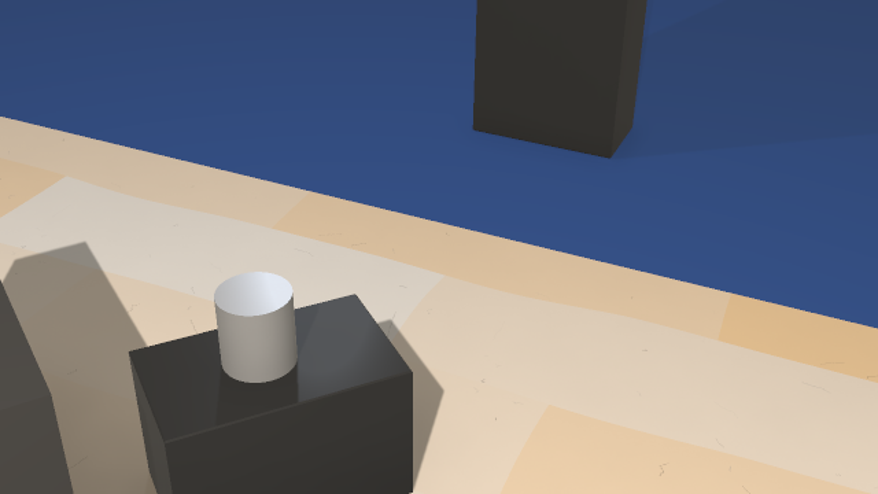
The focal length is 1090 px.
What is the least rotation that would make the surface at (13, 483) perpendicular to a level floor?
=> 0°
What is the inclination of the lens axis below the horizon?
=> 32°
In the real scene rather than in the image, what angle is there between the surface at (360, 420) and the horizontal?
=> 90°
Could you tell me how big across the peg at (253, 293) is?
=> 22 mm
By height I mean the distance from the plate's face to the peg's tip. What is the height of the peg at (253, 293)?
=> 23 mm
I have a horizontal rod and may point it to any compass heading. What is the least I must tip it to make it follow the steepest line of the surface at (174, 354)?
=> 0°
